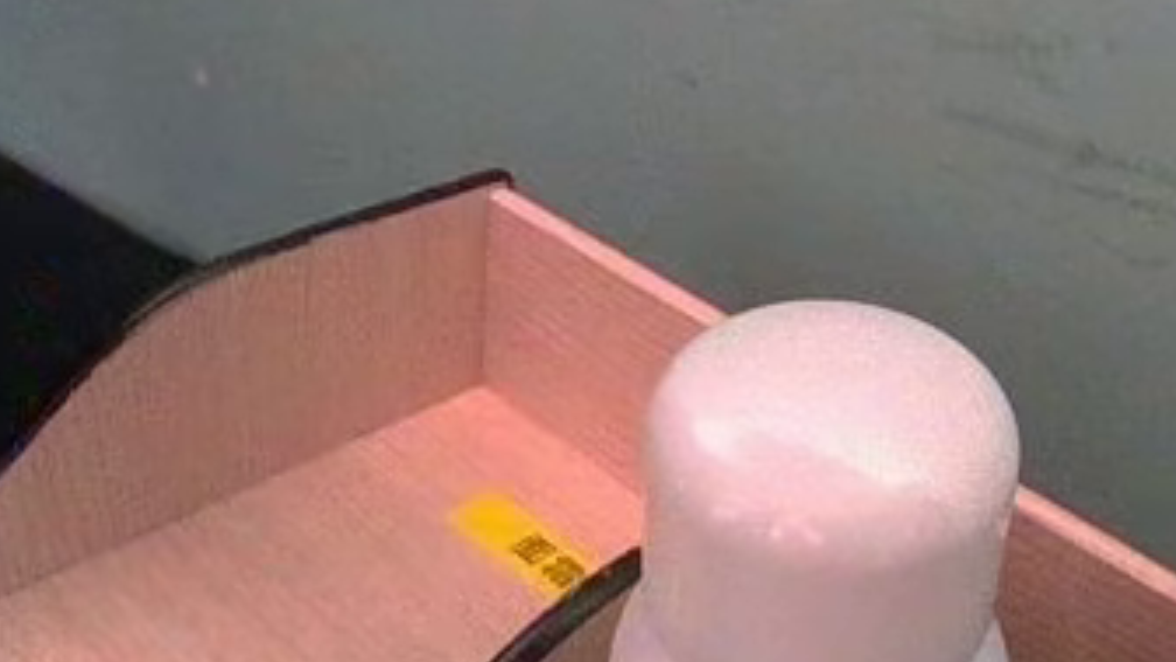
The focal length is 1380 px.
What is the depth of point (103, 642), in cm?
25.4
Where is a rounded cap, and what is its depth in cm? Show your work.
Position in the image: (827, 443)
Endpoints: (649, 504), (1006, 519)
Size in pixels = √((1006 - 649)² + (519 - 504)²) = 357 px
Real size ≈ 3.1 cm
Distance = focal length · real size / size in pixels = 1380 · 3.1 / 357 = 12.0 cm
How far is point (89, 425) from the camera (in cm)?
25.9
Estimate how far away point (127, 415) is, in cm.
26.5
